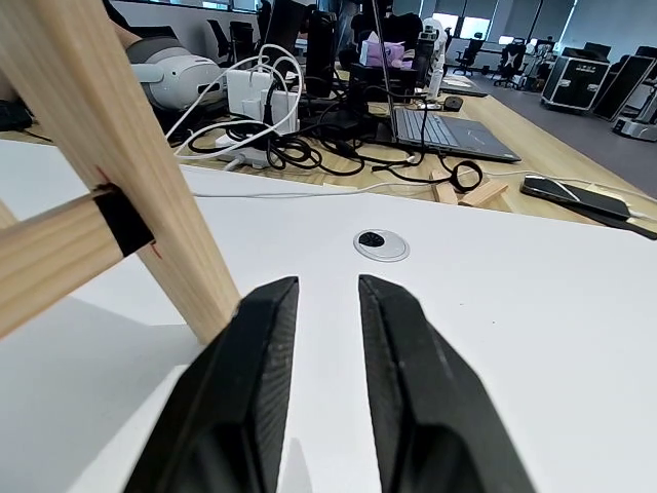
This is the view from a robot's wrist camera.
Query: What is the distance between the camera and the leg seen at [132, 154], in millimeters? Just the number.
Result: 105
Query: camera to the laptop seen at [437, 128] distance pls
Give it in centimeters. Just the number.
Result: 70.9
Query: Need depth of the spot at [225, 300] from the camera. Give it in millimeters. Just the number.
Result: 167
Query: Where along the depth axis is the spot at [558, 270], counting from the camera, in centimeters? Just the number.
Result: 31.1
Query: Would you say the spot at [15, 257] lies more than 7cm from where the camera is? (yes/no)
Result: yes
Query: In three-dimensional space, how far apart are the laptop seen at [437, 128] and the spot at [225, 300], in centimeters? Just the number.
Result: 70.3
